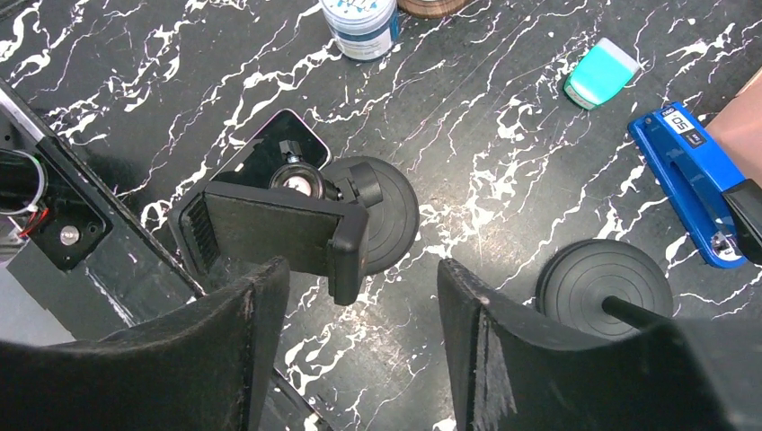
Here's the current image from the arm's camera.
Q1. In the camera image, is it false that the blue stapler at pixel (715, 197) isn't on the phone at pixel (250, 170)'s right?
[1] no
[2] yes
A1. 2

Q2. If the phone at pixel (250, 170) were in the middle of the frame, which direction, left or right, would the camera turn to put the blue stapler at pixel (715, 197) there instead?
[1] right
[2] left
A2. 1

